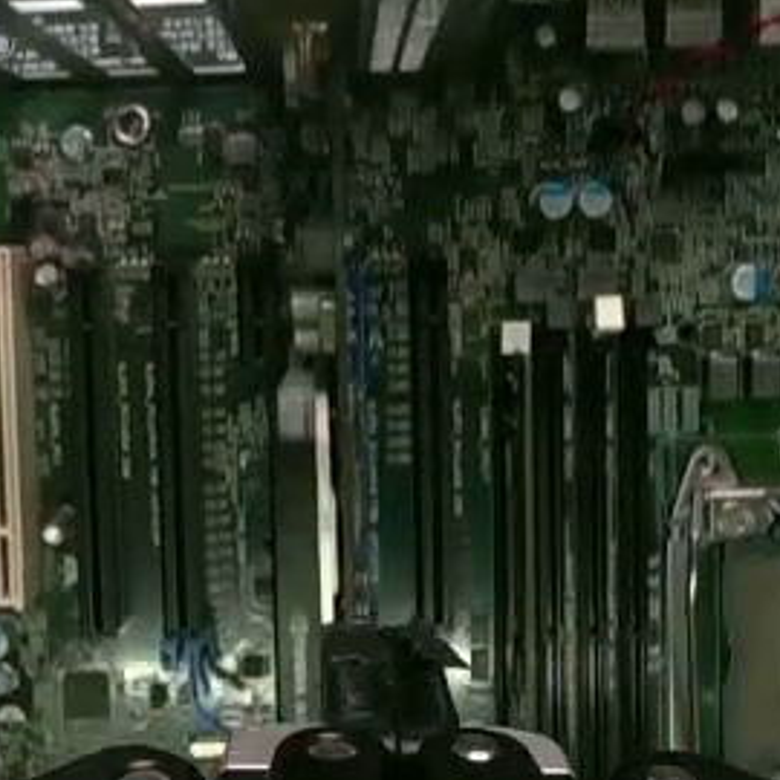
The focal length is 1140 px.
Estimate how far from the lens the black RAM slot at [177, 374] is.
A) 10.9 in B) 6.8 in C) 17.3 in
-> A)
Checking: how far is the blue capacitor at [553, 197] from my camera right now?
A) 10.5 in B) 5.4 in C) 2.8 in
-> A)
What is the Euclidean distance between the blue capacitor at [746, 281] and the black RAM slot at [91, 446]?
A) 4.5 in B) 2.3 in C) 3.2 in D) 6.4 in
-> D)
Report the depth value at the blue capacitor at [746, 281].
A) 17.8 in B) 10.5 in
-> B)
